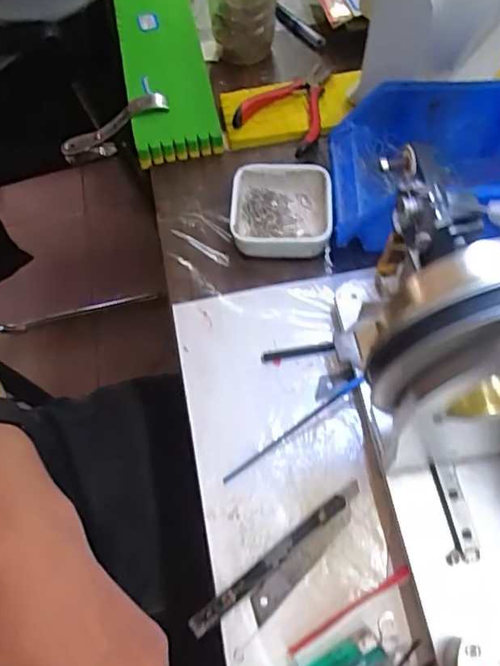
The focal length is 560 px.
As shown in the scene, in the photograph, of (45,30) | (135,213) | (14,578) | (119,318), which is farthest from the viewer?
(135,213)

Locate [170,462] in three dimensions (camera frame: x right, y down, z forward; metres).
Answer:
(-0.073, 0.119, 0.508)

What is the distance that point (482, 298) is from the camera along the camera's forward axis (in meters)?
0.216

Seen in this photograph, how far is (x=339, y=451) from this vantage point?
1.303 ft

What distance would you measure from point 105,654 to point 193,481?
0.802 feet

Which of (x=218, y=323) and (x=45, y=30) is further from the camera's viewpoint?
(x=45, y=30)

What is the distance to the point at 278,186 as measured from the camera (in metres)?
0.496

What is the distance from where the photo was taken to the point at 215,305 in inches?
17.96

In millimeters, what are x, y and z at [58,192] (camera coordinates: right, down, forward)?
(-498, -364, 1478)

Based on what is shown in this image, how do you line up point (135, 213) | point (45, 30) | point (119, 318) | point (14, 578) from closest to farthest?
1. point (14, 578)
2. point (45, 30)
3. point (119, 318)
4. point (135, 213)

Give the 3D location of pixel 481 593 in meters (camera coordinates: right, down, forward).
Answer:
(0.139, 0.158, 0.330)

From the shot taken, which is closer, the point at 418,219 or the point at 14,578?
the point at 14,578

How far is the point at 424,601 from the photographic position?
0.334 m

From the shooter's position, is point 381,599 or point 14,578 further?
point 381,599

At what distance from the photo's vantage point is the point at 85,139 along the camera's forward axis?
568mm

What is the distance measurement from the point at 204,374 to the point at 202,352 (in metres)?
0.018

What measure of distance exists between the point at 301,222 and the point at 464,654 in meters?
0.336

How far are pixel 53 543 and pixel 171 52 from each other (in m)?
0.507

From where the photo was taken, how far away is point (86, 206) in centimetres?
146.6

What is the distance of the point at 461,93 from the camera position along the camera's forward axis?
0.456m

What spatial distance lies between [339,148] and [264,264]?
118 mm

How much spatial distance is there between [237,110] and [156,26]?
16.3 centimetres

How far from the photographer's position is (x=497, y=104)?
18.31 inches
